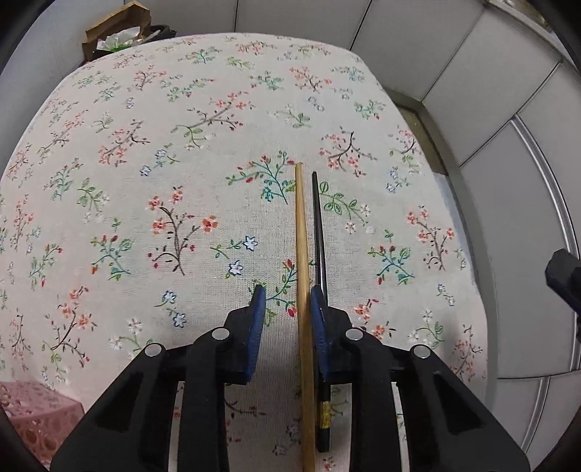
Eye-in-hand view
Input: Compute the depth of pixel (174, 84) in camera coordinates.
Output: 17.6cm
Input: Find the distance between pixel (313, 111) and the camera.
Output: 19.2cm
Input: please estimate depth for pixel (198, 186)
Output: 14.4cm
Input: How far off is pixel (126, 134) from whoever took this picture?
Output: 14.6cm
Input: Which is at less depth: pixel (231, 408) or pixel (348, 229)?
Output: pixel (231, 408)
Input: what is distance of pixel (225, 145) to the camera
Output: 15.9cm
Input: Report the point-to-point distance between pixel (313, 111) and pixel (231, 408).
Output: 24.7cm
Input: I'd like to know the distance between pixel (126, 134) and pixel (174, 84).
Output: 8.2cm
